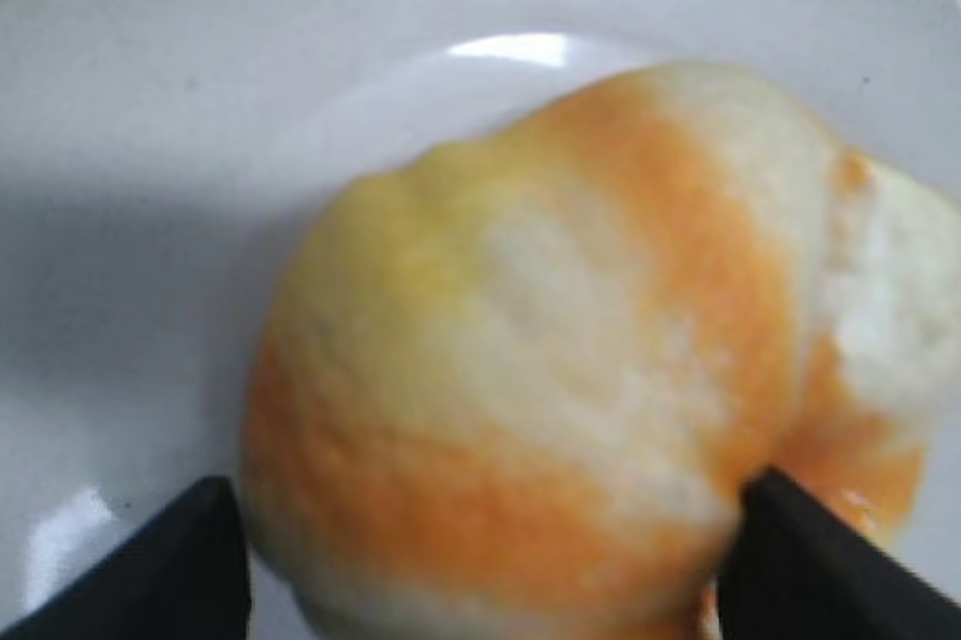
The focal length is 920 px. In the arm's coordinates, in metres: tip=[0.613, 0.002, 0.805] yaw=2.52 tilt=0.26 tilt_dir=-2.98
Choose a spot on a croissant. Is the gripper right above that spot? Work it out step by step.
Croissant: at (571, 411)
Where the gripper would land: (490, 551)
Gap right in the image ≈ 0.004 m
Gap up in the image ≈ 0.025 m
Image right, in the arm's axes = (cos(yaw), sin(yaw)) = (cos(2.52), sin(2.52)) = (-0.813, 0.582)
Image up, in the arm's axes = (-sin(yaw), cos(yaw)) = (-0.582, -0.813)
Move = gap right × image right + gap up × image up = 0.004 × (-0.813, 0.582) + 0.025 × (-0.582, -0.813) = (-0.018, -0.018) m
New position = tip + move = (0.613, 0.002) + (-0.018, -0.018) = (0.595, -0.016) m
Distance to move = √((-0.018)² + (-0.018)²) = 0.025 m
Lined up (within 0.02 m)? 0.025 ≥ 0.02, so no
